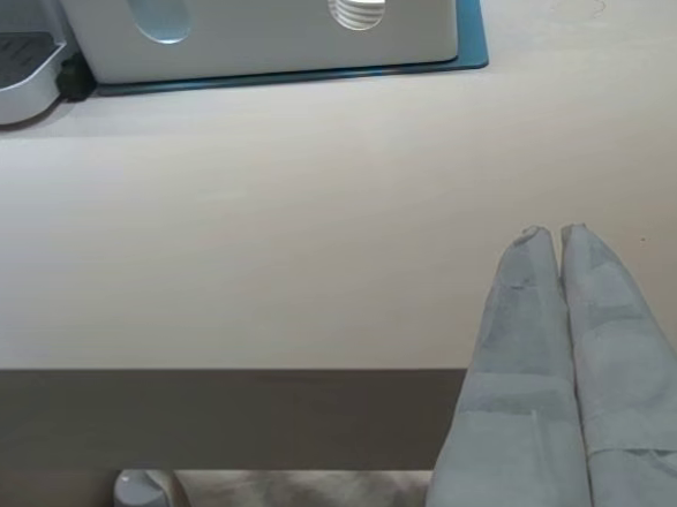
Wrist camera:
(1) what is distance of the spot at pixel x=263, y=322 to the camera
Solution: 40 cm
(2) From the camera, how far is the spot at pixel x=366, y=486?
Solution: 70 cm
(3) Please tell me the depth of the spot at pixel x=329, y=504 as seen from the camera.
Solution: 71 cm
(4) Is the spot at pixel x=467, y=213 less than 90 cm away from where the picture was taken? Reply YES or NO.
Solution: YES
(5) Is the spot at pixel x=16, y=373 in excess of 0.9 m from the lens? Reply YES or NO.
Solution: NO
